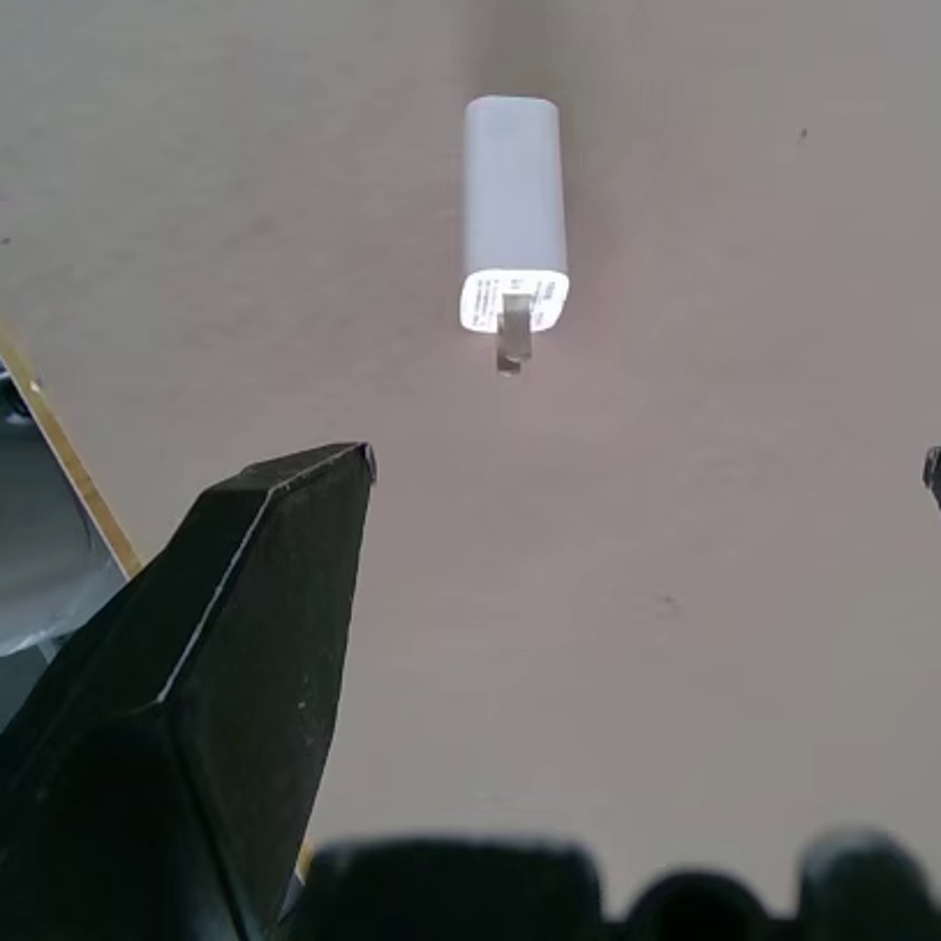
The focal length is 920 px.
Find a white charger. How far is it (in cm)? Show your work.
Location: (516, 283)
Edge pixels: (465, 233), (564, 236)
Span in pixels = √((564 - 465)² + (236 - 233)²) = 99 px
Physical span ≈ 2.3 cm
Depth = focal length · physical span / span in pixels = 920 · 2.3 / 99 = 21.4 cm
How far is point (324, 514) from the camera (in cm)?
8.9
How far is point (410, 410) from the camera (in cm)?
23.4
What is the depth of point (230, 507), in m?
0.075
